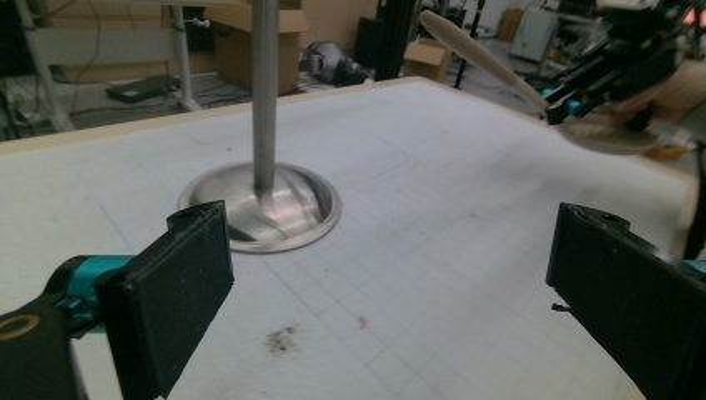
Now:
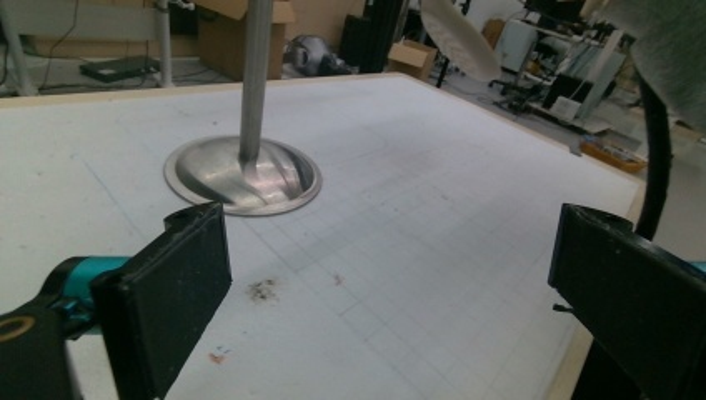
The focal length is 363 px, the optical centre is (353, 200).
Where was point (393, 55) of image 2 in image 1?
[409, 55]
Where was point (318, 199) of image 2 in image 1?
[338, 227]
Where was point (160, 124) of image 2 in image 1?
[174, 155]
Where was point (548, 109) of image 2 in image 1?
hidden
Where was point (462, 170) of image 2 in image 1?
[489, 182]
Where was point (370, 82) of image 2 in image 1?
[387, 90]
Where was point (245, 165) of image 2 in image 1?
[261, 195]
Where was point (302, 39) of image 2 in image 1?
[316, 45]
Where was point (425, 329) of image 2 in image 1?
[461, 376]
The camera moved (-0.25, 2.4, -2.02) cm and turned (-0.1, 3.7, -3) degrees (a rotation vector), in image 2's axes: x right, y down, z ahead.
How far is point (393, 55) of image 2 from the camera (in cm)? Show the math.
Match in image 1: (409, 55)
Lens distortion: small
With the camera's turn undone = (409, 55) rotated by (0.1, -3.7, 3) degrees = (393, 58)
Disparity in y = 58 - 55 = 3 px, too small to triangulate
Depth ≈ 268.3 cm
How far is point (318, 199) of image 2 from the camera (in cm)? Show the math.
Match in image 1: (338, 227)
Lens distortion: small
With the camera's turn undone = (338, 227) rotated by (0.1, -3.7, 3) degrees = (313, 225)
Disparity in y = 225 - 199 = 26 px
Pixels from centre = 225 - 200 = 25 px
Depth = (focal length × move down - pixels from centre × move ahead) / disparity = (363 × 2.4 - 25 × (-2.02)) / 26 = (871.2 - (-50.5)) / 26 = 921.7 / 26 = 35.5 cm
